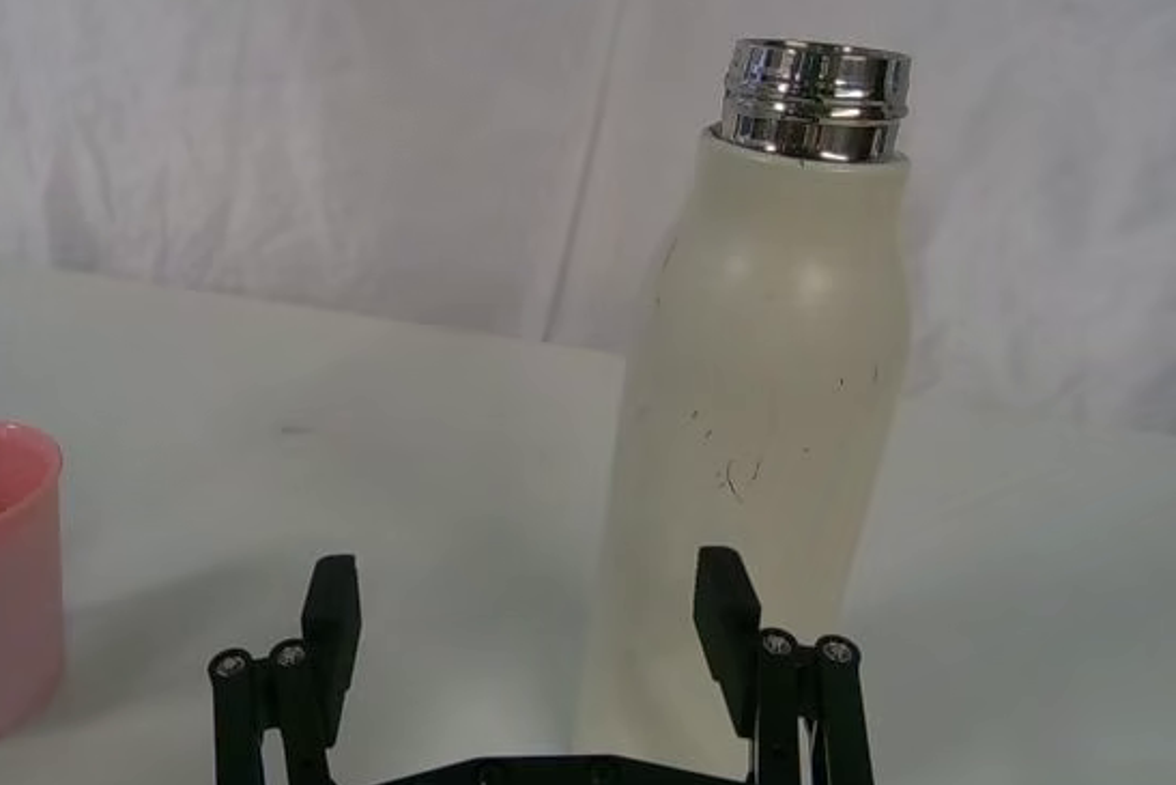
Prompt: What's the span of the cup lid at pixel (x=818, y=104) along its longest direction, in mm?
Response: Probably 38mm.

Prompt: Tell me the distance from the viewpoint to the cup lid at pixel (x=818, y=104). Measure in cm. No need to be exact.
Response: Maybe 17cm.

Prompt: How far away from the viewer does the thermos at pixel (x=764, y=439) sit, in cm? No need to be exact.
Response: It's 19cm away.

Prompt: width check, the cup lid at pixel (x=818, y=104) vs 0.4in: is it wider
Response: yes

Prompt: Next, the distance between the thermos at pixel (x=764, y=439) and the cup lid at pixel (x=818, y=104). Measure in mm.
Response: The distance is about 75mm.

